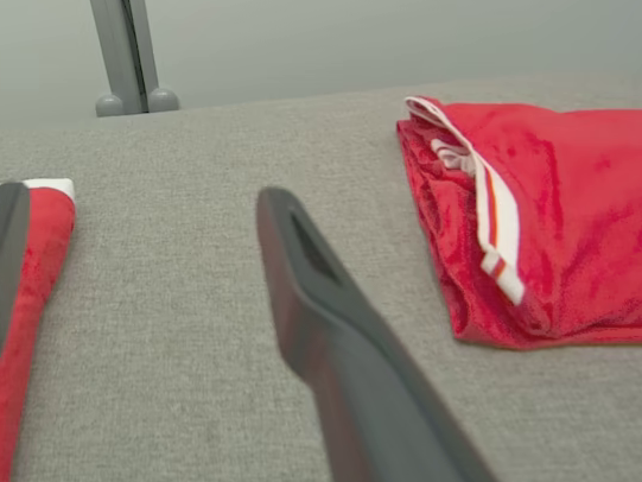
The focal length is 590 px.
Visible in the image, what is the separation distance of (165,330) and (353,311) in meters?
0.196

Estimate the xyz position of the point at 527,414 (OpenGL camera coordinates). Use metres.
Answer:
(0.072, -0.062, -0.251)

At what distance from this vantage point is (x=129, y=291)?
0.279m

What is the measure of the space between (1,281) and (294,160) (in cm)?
30.2

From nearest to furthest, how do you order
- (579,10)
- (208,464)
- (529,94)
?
(208,464) → (529,94) → (579,10)

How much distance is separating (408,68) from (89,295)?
0.564m

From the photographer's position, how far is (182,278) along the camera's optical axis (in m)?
0.287

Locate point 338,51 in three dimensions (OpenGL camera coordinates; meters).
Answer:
(0.022, 0.228, -0.712)

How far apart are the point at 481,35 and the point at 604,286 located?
0.521 metres

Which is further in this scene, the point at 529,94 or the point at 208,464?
the point at 529,94

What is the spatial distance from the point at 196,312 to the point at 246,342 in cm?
2.9

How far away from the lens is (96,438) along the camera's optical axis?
0.737 feet

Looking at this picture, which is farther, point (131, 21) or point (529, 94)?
point (131, 21)

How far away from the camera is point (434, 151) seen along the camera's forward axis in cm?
35.5

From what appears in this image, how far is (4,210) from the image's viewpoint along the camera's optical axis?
0.279 ft

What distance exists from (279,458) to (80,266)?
0.459ft

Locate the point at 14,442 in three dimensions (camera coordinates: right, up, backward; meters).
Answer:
(-0.114, -0.078, -0.209)

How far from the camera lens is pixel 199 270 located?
293mm

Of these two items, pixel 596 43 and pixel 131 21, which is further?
pixel 596 43

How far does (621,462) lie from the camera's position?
24.2 centimetres

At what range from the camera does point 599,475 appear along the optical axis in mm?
238

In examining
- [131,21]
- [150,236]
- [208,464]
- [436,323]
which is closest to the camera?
[208,464]

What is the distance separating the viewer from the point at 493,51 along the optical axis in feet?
2.428
